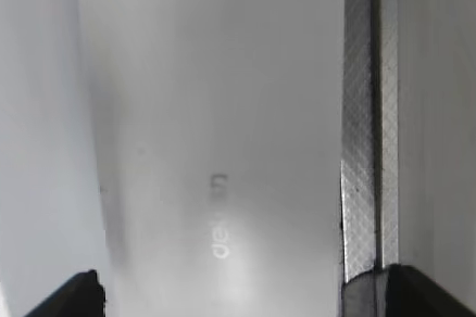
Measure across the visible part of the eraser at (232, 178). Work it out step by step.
Real span ≈ 6.1 cm
Edges: (99, 178), (337, 178)
Span in pixels = 337 − 99 = 238 px
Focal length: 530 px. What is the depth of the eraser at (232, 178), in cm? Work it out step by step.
Distance = focal length × real span ÷ span in pixels = 530 × 6.1 ÷ 238 = 13.6 cm
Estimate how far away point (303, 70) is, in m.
0.13
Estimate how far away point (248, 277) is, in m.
0.14
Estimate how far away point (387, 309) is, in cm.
11.6
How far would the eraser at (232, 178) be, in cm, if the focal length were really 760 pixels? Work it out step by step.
Distance = focal length × real span ÷ span in pixels = 760 × 6.1 ÷ 238 = 19.5 cm
